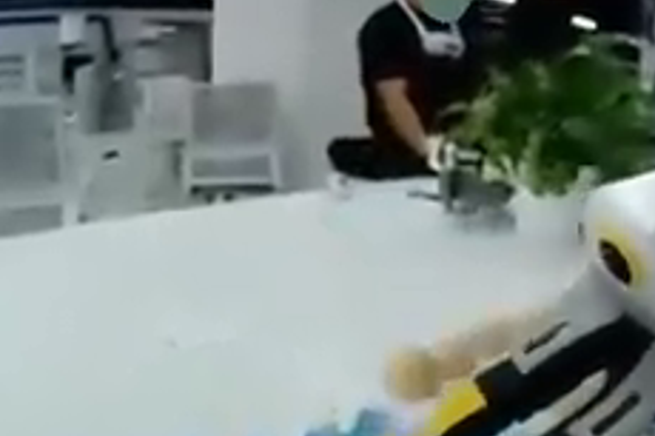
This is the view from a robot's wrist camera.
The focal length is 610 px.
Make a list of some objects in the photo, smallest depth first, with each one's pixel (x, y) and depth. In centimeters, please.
brown egg: [411, 374]; 42.0 cm
white cabinet: [132, 172]; 263.8 cm
white chair: [232, 143]; 311.6 cm

